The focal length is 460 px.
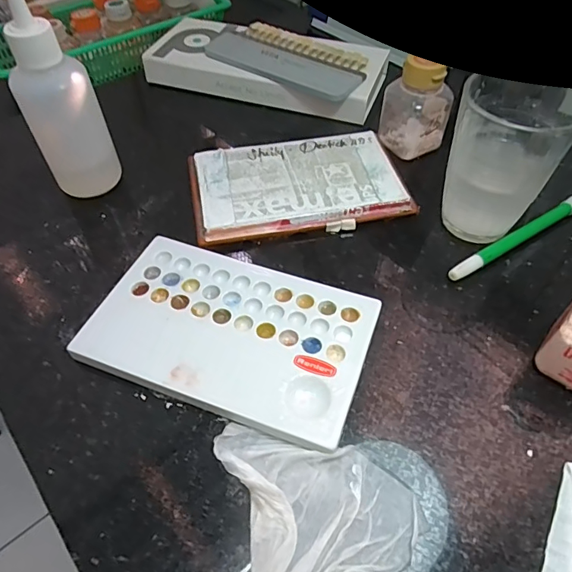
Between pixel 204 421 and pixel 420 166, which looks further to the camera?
pixel 420 166

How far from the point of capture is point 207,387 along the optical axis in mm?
240

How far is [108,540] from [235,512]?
2.23 inches

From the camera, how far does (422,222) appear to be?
1.066 feet

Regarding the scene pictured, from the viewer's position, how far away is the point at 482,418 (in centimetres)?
23.7

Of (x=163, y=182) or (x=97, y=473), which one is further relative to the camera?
(x=163, y=182)

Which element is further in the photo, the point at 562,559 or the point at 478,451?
the point at 478,451

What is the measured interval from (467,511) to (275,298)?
0.144 meters

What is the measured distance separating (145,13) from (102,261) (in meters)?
0.420

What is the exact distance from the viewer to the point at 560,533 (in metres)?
0.201

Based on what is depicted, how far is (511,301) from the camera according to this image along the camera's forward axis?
0.924ft

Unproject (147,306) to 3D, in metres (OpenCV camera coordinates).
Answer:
(-0.081, 0.012, 0.271)

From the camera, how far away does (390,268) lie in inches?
11.80

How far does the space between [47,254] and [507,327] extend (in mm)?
296

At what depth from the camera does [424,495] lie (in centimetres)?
21.4

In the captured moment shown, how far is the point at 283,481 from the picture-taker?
21.8 cm

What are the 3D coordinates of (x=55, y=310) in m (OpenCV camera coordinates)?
(-0.140, 0.015, 0.281)

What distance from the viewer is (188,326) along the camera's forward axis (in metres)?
0.262

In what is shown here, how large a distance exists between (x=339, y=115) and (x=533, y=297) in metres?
0.218

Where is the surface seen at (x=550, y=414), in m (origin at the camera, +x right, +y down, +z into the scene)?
(0.136, 0.066, 0.238)

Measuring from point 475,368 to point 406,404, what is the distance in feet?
0.152

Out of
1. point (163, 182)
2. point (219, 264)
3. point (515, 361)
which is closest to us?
point (515, 361)

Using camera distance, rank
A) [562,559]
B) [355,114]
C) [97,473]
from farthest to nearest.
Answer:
[355,114], [97,473], [562,559]
